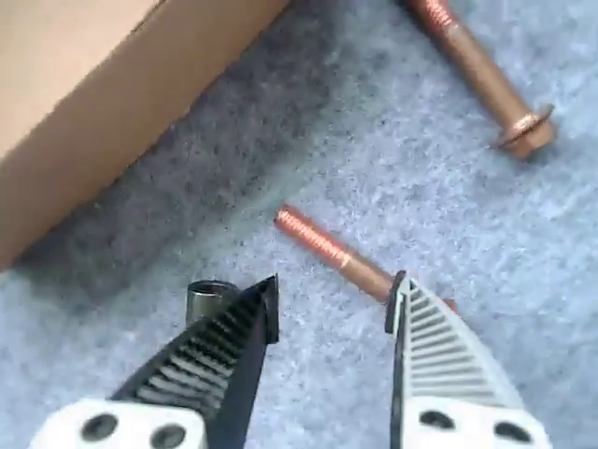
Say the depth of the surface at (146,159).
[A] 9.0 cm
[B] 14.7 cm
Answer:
B
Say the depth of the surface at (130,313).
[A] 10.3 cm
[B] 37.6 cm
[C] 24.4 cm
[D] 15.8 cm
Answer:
D
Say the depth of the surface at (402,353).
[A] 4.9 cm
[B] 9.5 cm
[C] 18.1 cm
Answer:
B
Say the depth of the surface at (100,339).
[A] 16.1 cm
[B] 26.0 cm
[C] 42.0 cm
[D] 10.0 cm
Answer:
A
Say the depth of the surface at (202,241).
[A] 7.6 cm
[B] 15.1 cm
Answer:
B
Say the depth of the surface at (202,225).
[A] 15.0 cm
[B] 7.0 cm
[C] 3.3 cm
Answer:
A
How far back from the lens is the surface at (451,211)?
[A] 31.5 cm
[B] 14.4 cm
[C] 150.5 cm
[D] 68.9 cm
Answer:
B
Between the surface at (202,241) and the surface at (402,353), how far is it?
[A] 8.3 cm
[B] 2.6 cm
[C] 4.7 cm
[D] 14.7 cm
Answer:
A
